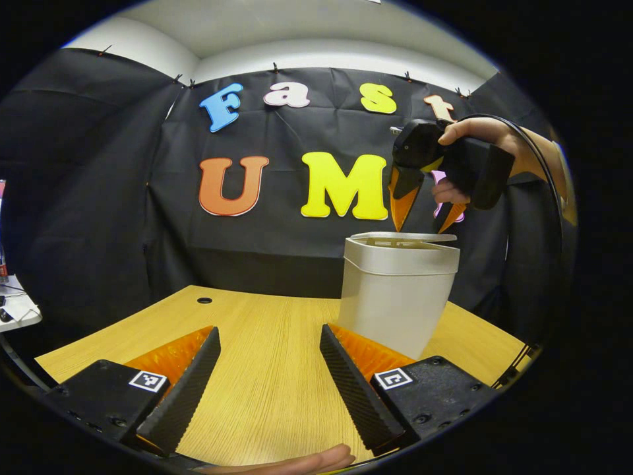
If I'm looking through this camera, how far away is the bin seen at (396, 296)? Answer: 28.7 cm.
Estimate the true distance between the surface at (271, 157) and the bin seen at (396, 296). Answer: 72.2 cm.
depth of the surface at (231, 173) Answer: 73.6 cm.
